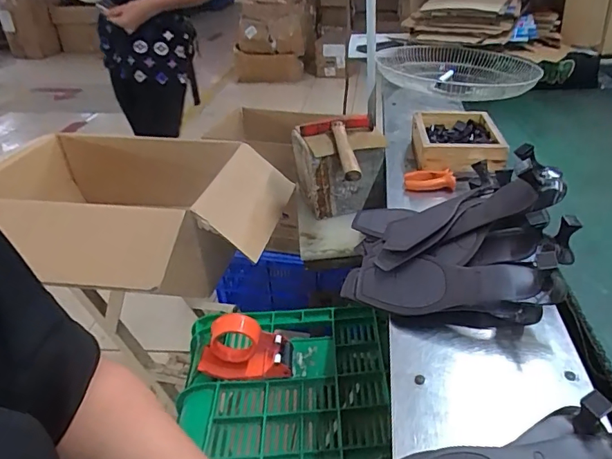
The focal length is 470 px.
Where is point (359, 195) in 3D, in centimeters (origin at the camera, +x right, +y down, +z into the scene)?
(11.1, -7.0, 95.7)

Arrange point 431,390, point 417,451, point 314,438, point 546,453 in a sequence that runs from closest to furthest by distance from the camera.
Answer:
point 546,453 < point 417,451 < point 431,390 < point 314,438

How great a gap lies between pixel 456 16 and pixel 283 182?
964mm

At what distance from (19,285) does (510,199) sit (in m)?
0.489

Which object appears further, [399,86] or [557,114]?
[399,86]

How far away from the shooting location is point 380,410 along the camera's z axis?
685 millimetres

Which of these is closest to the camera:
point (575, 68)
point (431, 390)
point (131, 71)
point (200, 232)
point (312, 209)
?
point (431, 390)

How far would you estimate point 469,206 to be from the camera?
1.968 ft

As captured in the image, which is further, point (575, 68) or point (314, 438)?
point (575, 68)

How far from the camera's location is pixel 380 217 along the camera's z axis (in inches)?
27.82

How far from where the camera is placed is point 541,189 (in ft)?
1.657

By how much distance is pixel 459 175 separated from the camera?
2.647 ft

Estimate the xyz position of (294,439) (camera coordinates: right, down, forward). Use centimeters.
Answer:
(-1.5, 30.5, 69.0)

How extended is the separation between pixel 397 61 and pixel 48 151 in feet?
3.715

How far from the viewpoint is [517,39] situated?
4.928ft

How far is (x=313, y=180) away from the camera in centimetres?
94.8

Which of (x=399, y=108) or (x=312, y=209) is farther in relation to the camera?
(x=399, y=108)

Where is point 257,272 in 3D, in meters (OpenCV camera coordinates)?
(-0.166, 0.150, 1.691)

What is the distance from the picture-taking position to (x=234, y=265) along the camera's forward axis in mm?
1719

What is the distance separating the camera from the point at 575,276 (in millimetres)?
601

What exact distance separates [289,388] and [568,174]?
0.659 meters

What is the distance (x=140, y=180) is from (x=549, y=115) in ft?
3.337

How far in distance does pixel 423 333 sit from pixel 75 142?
1063 mm
